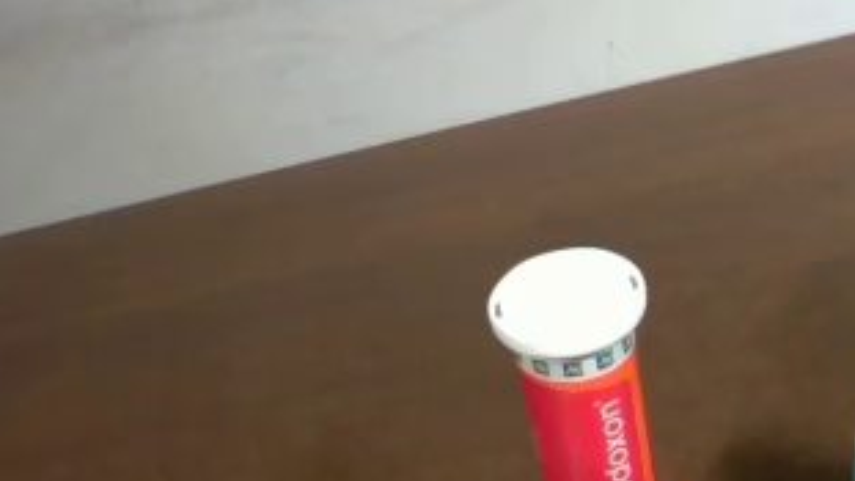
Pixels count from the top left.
Is the white cap at pixel (570, 298) wider than 70 millimeters across?
(A) Yes
(B) No
B

Which way must the white cap at pixel (570, 298) move to be centred horizontally in the photo, right or left?
(A) right
(B) left
B

